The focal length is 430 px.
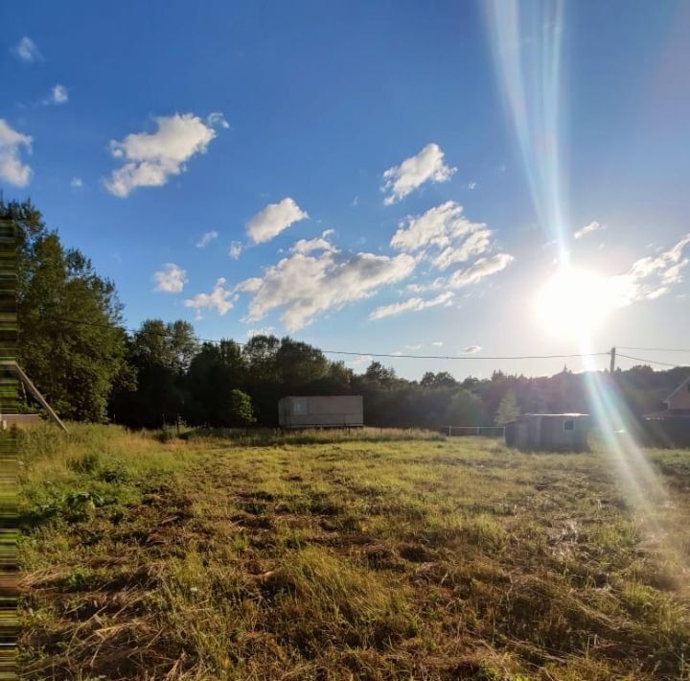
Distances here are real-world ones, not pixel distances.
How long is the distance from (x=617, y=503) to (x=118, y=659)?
854 cm

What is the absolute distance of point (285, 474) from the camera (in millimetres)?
11180

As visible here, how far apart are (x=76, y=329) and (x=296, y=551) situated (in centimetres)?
1879

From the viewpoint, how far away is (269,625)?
11.5 ft

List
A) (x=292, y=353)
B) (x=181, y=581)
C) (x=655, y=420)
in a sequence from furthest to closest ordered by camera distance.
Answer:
(x=292, y=353), (x=655, y=420), (x=181, y=581)

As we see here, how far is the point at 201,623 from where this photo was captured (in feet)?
11.3

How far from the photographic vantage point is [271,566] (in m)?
4.70

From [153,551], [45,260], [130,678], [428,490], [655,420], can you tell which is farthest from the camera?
[655,420]

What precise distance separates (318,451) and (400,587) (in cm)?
1404

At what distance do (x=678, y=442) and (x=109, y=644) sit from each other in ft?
91.7

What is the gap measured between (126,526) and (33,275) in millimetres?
15968

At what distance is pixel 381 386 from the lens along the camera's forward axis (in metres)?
52.3

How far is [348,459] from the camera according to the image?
14516 millimetres

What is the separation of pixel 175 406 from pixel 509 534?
1629 inches

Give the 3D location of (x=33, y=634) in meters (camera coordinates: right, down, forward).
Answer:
(-2.41, 2.27, 3.30)

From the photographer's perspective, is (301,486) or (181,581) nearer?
(181,581)

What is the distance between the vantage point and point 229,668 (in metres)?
2.95

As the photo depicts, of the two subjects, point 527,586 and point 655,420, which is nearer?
point 527,586

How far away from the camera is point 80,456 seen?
11.5 metres

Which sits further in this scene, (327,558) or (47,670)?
(327,558)

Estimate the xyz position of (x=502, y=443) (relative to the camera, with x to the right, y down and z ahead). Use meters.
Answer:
(8.82, 5.76, 23.92)

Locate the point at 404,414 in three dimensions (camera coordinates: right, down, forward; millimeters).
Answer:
(6851, 8495, 48906)

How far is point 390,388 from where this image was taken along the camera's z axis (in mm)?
51562
